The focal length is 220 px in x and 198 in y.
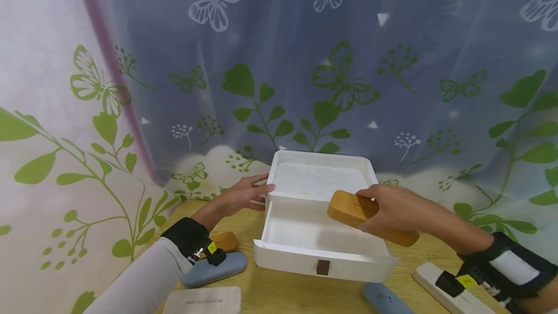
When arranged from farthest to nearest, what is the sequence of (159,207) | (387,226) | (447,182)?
(159,207) > (447,182) > (387,226)

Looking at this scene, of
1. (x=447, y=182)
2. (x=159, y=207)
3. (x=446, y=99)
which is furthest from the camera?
(x=159, y=207)

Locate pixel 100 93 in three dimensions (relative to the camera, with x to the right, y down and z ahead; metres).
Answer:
(-0.394, -0.156, 0.485)

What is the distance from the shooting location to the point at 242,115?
1.868 feet

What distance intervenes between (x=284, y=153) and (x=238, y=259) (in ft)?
1.13

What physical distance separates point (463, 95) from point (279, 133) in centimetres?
42.4

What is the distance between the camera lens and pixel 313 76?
1.678 feet

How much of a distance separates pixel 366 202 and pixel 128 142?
599 mm

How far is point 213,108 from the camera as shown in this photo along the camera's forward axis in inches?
22.63

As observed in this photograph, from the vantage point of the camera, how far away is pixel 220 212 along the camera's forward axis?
0.44 m

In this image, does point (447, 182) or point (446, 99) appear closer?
point (446, 99)

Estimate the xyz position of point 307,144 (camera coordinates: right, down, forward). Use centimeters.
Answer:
(8.0, -4.2, 62.4)

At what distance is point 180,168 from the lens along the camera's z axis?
705mm

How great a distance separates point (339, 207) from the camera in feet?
1.35

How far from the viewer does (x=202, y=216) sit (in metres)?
0.40

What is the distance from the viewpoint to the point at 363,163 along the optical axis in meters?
0.63

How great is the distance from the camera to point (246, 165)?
2.258ft

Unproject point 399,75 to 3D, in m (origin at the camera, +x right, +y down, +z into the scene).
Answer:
(0.259, -0.194, 0.473)

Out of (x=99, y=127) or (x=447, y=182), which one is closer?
(x=99, y=127)

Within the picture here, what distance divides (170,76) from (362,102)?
0.46 meters

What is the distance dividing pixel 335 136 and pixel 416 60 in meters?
0.25

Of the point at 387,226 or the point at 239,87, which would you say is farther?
the point at 239,87

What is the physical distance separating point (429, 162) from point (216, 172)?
2.023ft
